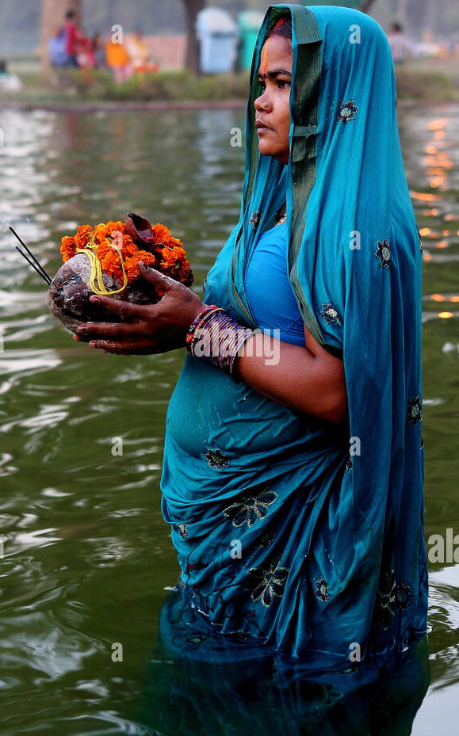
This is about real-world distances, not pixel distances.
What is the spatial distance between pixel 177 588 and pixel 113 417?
2067 mm

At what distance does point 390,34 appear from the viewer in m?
39.8

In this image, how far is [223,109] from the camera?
2848 centimetres

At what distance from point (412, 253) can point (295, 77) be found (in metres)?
0.48

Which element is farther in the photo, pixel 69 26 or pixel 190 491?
pixel 69 26

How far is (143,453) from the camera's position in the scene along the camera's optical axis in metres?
5.46

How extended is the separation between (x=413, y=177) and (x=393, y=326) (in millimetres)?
12185

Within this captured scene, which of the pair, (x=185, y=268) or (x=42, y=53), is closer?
(x=185, y=268)

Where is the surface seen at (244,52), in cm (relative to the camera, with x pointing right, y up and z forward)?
(49, 1033, 4376)

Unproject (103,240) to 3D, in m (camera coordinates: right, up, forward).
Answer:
(-0.30, 0.31, 3.20)

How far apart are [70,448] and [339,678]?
2.45 m

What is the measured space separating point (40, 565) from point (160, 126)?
19.2 m

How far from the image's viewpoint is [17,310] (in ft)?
26.4

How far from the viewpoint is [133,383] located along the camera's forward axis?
21.6 ft

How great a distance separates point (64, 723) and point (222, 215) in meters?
8.53

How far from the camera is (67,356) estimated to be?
7045 millimetres

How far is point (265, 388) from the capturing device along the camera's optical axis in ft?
10.0

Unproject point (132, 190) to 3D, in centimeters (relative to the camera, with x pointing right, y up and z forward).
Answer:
(-96, 175, 1320)

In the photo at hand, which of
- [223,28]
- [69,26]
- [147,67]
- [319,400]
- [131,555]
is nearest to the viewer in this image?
[319,400]

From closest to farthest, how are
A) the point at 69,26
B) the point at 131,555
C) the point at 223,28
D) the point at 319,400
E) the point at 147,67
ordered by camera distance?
the point at 319,400, the point at 131,555, the point at 69,26, the point at 147,67, the point at 223,28

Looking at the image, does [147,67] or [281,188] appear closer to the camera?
[281,188]

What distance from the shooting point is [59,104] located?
27700mm

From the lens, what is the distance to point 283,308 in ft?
10.2
